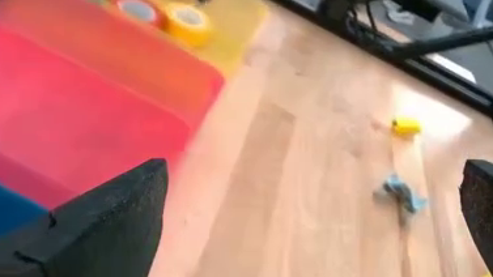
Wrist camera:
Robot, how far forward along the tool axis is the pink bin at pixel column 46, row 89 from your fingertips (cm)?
26.2 cm
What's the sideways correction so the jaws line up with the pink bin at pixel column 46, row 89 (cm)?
Left by 21.3 cm
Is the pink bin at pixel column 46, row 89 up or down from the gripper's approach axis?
Down
